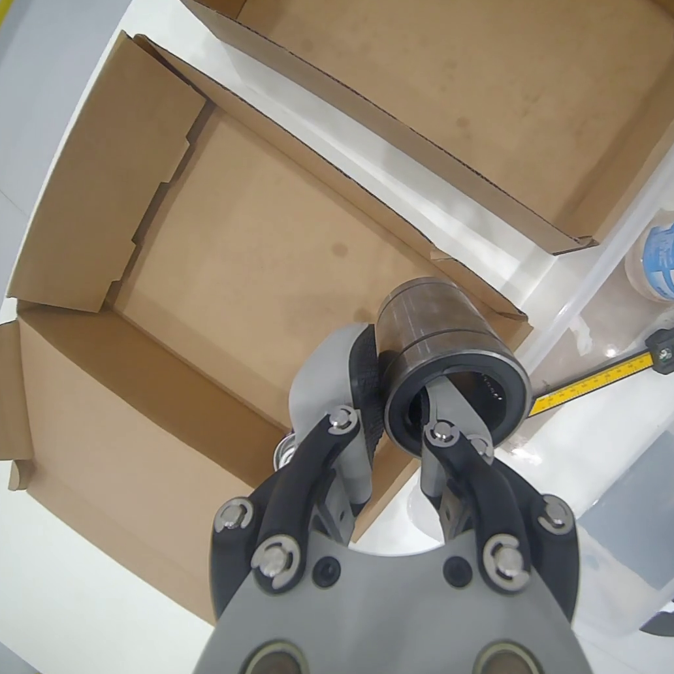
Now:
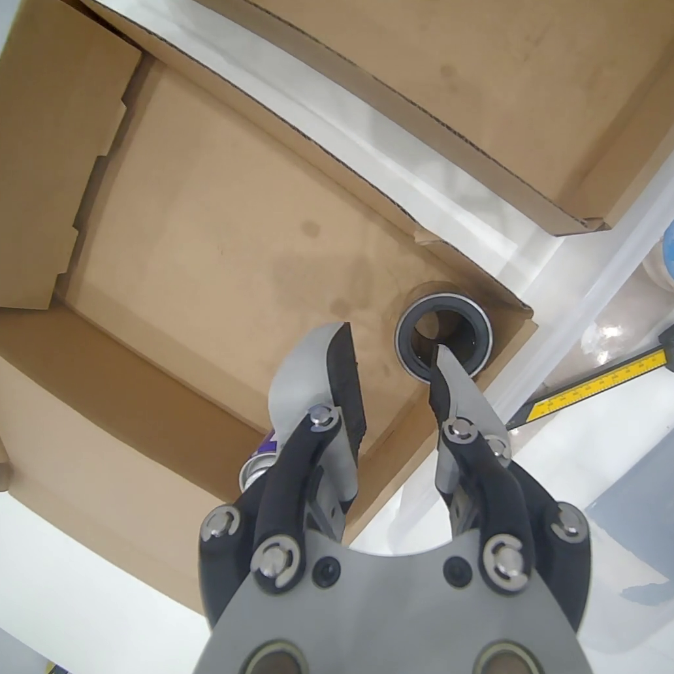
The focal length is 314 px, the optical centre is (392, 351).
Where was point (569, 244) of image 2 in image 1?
[563, 261]
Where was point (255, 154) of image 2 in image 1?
[297, 185]
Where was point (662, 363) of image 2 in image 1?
[649, 364]
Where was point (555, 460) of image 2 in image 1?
[558, 458]
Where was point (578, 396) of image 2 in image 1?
[576, 393]
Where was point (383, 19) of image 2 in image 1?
[407, 80]
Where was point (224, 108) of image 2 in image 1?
[273, 147]
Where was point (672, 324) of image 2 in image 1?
[656, 330]
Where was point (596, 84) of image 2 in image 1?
[581, 131]
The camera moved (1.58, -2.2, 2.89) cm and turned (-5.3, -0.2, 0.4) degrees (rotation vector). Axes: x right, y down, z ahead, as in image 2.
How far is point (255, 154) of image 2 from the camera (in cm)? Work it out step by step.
Same point in image 1: (297, 185)
Lens distortion: too large to triangulate
Depth: about 20.3 cm
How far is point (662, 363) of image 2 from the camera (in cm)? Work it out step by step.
Same point in image 1: (649, 364)
Lens distortion: too large to triangulate
Depth: about 21.8 cm
